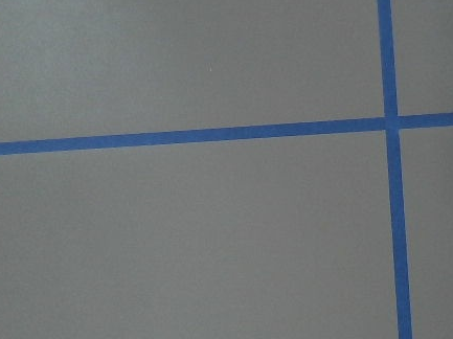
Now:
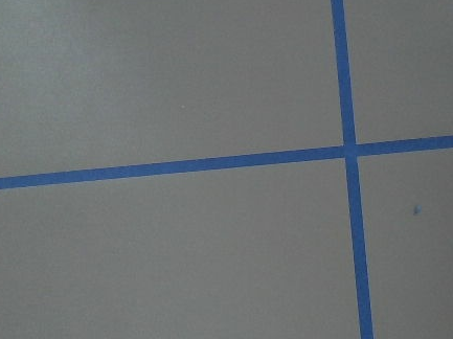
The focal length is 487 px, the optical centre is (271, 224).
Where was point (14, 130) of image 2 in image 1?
[25, 91]
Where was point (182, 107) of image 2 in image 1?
[210, 70]
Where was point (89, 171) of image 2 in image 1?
[106, 137]
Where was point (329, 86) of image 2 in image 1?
[370, 52]
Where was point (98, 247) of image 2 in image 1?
[115, 220]
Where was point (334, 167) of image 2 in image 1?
[373, 140]
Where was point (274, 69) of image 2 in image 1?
[311, 32]
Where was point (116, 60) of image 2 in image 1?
[139, 18]
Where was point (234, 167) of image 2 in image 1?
[265, 138]
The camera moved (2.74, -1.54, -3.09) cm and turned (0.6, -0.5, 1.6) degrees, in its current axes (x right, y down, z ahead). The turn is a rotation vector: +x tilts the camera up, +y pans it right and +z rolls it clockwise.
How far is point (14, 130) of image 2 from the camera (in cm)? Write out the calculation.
Same point in image 1: (25, 91)
Lens distortion: small
With the camera's turn undone = (25, 91) rotated by (-0.6, 0.5, -1.6) degrees = (27, 104)
Shift in y = 104 - 130 = -26 px
Pixels from centre = 104 - 224 = -120 px
Depth = (focal length · move down - pixels from centre · move ahead) / shift = (487 · (-1.54) - (-120) · (-3.09)) / (-26) = (-749.98 - 370.8) / (-26) = -1120.78 / (-26) = 43.1 cm
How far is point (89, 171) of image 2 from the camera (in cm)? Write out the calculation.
Same point in image 1: (106, 137)
Lens distortion: small
With the camera's turn undone = (106, 137) rotated by (-0.6, 0.5, -1.6) degrees = (109, 147)
Shift in y = 147 - 171 = -24 px
Pixels from centre = 147 - 224 = -77 px
Depth = (focal length · move down - pixels from centre · move ahead) / shift = (487 · (-1.54) - (-77) · (-3.09)) / (-24) = (-749.98 - 237.93) / (-24) = -987.91 / (-24) = 41.2 cm
